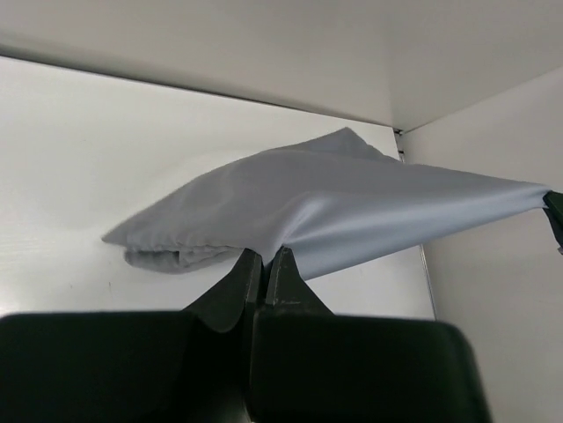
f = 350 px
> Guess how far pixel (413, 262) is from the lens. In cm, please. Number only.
86.3
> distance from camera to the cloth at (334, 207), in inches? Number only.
7.5
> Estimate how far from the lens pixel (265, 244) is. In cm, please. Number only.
14.0
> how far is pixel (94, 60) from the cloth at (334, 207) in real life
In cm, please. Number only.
48.6
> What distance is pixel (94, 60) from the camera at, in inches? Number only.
19.7
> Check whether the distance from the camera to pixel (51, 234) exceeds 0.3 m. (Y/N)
Y
